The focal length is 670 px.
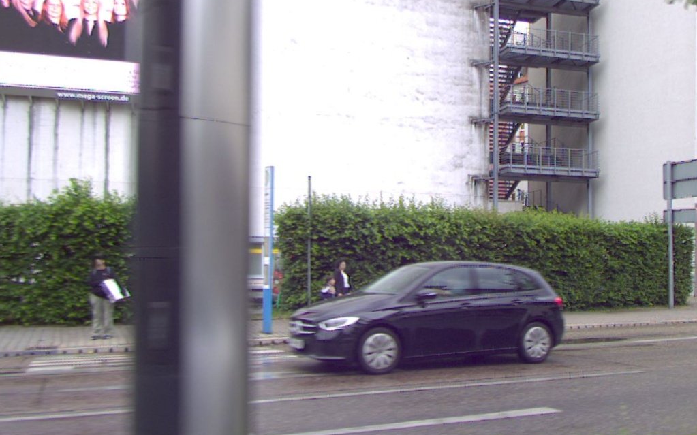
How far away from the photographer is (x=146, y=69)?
232cm

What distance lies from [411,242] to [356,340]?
914cm

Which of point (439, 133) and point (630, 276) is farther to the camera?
point (439, 133)

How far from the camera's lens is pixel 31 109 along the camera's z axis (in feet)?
99.5

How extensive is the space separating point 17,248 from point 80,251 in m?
1.47

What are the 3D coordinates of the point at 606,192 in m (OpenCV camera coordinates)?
(13.32, -1.21, 33.70)

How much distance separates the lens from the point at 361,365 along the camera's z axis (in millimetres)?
9438

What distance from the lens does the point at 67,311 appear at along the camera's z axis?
49.8ft

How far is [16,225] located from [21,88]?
17.9 meters

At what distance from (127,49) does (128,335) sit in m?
11.5

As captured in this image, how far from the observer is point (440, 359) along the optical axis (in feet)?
32.9

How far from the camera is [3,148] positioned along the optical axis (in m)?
30.0

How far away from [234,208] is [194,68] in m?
0.47

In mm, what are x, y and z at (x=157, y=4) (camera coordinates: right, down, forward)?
(-625, -675, 2307)

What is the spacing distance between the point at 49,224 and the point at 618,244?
1653 centimetres

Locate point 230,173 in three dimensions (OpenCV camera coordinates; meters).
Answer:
(-0.40, -0.15, 2.38)

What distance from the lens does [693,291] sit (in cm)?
2635

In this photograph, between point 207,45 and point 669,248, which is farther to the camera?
point 669,248

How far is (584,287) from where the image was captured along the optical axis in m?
20.5

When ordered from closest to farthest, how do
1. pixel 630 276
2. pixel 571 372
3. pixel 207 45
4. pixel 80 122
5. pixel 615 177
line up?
pixel 207 45 < pixel 571 372 < pixel 630 276 < pixel 80 122 < pixel 615 177

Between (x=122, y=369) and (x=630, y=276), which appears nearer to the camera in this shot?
(x=122, y=369)

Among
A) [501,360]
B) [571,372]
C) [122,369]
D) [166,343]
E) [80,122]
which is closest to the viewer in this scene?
[571,372]

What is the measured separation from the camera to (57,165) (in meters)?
30.4
